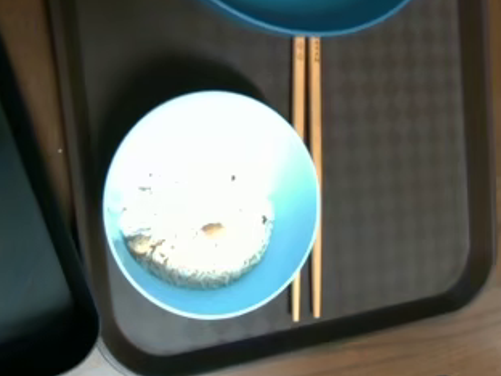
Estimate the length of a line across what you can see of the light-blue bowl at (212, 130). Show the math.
Actual size ≈ 12.3 cm
Opposite edges: (211, 92), (211, 318)
Size in the image = 318 - 92 = 226 px
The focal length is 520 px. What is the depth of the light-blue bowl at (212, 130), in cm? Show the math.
Distance = focal length · actual size / size in the image = 520 · 12.3 / 226 = 28.3 cm
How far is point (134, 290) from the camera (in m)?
0.31
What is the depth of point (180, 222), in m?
0.30
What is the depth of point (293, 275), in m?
0.30
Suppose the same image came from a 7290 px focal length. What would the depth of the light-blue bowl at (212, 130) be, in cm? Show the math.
Distance = focal length · actual size / size in the image = 7290 · 12.3 / 226 = 396.8 cm
